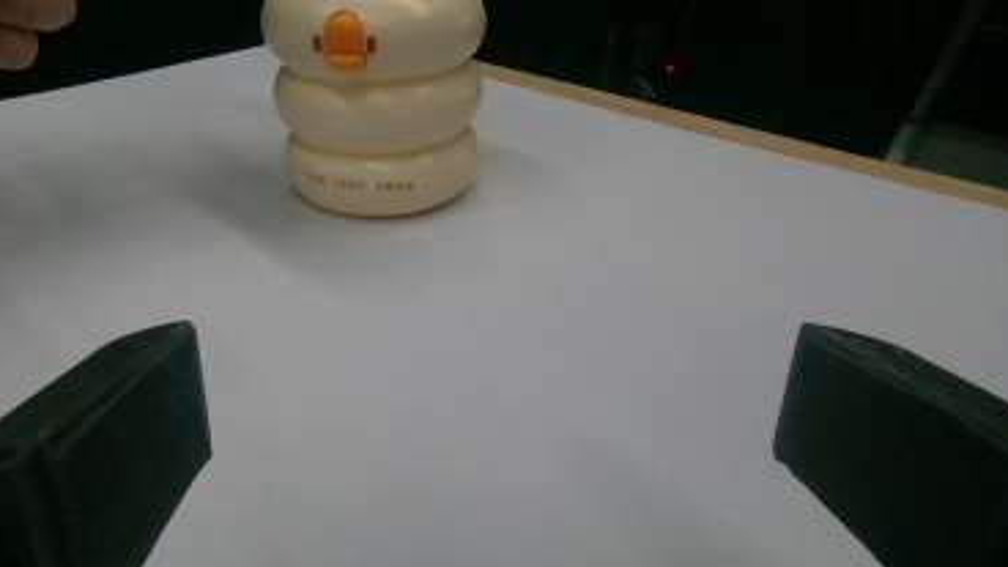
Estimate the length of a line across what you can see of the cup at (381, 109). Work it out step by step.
Real span ≈ 9.2 cm
Edges: (278, 109), (475, 109)
Apparent span = 475 − 278 = 197 px
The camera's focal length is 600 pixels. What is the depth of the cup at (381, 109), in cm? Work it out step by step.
Distance = focal length × real span ÷ apparent span = 600 × 9.2 ÷ 197 = 28.0 cm
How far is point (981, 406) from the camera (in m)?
0.067
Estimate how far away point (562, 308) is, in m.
0.237
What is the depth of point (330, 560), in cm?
15.1
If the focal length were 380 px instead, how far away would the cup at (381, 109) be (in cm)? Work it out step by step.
Distance = focal length × real span ÷ apparent span = 380 × 9.2 ÷ 197 = 17.7 cm
